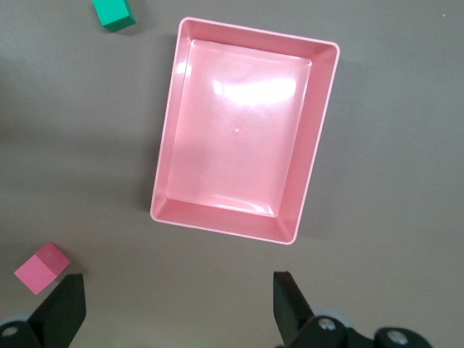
How do I reposition the tool tip sideways and up or down so it's aimed at the pink tray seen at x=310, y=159?
(A) left: 18.8 cm, then up: 2.0 cm
(B) right: 18.8 cm, then up: 2.0 cm
B
Along the viewing direction, how far away is the pink tray?
(A) 25.6 cm
(B) 50.8 cm
(C) 101.1 cm
B
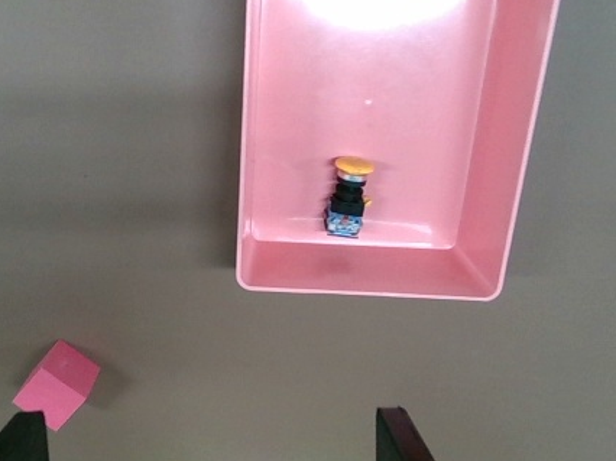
How do I reposition the tool tip sideways and up or down so it's aimed at the tray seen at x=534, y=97?
(A) right: 24.8 cm, then up: 12.0 cm
(B) left: 24.8 cm, then down: 12.0 cm
(C) left: 24.8 cm, then up: 12.0 cm
(D) right: 24.8 cm, then down: 12.0 cm
A
Along the viewing direction, how far away is the tray?
(A) 90.1 cm
(B) 178.0 cm
(C) 45.6 cm
(D) 351.5 cm
C
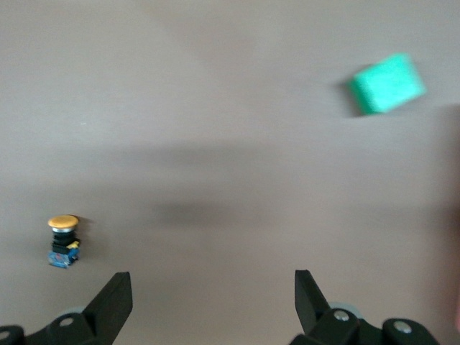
Along the viewing direction, how far away is the button seen at x=63, y=241?
(A) 67.8 cm
(B) 16.9 cm
(C) 42.7 cm
(D) 26.9 cm
C
